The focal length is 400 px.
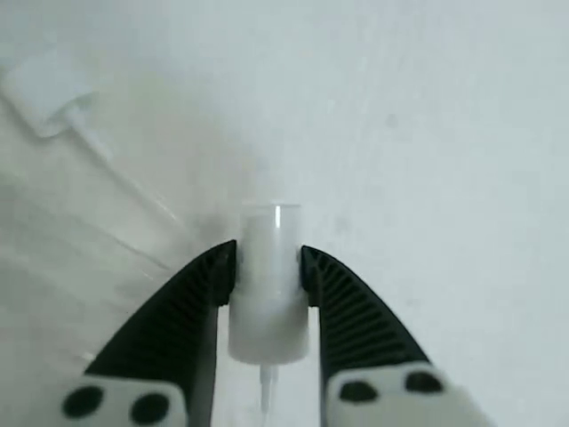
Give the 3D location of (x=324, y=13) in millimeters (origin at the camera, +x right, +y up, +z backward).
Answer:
(12, 75, -151)

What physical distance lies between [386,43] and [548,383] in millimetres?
163

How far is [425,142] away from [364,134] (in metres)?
0.02

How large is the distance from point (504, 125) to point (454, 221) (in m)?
0.04

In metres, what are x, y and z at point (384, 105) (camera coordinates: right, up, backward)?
(0.036, 0.042, -0.156)

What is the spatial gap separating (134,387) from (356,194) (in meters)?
0.11

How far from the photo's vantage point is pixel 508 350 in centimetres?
17.4

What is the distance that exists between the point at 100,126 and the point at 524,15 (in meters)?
0.17

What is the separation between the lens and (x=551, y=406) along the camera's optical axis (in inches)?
7.10

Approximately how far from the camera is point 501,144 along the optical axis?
159 millimetres

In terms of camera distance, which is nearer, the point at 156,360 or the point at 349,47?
the point at 156,360

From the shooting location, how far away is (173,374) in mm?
84

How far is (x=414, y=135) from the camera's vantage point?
6.20 inches

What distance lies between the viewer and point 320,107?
15.5 cm

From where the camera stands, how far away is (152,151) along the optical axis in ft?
0.51

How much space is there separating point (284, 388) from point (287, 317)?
0.207 feet

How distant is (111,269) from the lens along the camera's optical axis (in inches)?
6.34

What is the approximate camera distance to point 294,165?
0.16 metres

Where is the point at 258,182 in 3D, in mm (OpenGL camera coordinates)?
(-13, 12, -158)

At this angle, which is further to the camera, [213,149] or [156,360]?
[213,149]

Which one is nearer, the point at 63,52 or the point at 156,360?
the point at 156,360
